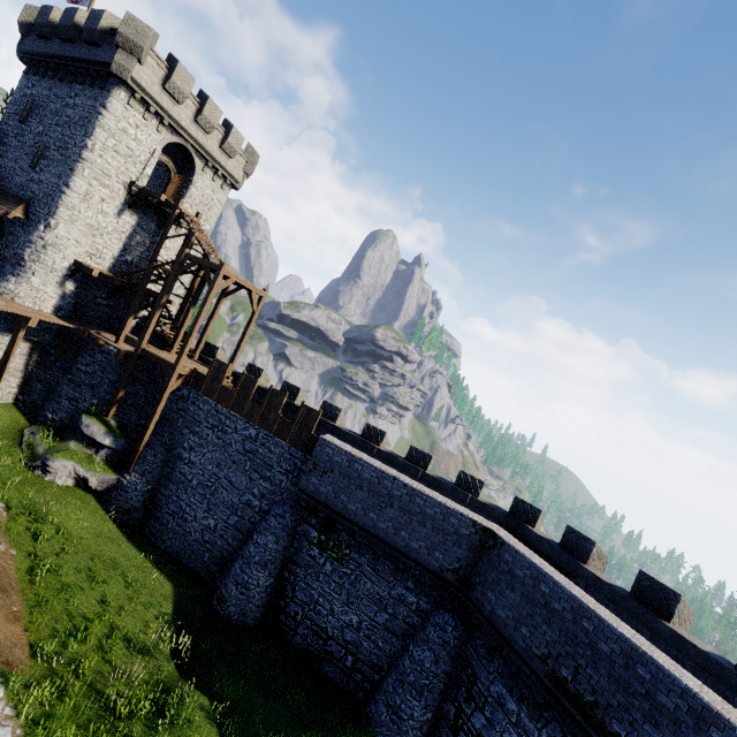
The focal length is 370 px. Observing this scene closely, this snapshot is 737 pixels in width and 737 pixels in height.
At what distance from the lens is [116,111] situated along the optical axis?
21297mm

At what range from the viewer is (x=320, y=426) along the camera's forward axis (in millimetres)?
21453

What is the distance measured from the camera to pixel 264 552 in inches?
650

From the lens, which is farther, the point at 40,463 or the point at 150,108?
the point at 150,108

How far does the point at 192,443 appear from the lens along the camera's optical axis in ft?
65.0

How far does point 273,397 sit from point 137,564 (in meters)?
9.39

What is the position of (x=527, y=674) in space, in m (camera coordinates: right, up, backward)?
(4.89, -9.37, -11.29)

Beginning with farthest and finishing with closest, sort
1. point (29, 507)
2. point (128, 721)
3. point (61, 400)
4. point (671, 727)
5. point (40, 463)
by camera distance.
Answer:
point (61, 400) → point (40, 463) → point (29, 507) → point (128, 721) → point (671, 727)

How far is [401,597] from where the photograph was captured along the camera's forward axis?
15.3 metres

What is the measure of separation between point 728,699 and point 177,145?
124ft

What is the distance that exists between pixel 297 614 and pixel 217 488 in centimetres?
710

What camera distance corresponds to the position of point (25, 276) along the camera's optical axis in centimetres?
2059

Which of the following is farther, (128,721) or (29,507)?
(29,507)

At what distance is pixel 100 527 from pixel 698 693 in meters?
21.8

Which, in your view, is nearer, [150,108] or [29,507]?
[29,507]

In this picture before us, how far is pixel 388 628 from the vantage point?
15.3 meters

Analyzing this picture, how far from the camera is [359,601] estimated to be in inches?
624

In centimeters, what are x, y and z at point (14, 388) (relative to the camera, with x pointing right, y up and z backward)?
(-2024, -115, -2106)

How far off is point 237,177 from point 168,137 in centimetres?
595

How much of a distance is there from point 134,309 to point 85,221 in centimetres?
605

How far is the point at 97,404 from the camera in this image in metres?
20.7

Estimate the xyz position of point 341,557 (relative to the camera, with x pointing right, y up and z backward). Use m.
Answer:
(-1.20, -8.43, -16.39)

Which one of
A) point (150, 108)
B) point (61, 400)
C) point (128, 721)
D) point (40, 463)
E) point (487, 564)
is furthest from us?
point (150, 108)
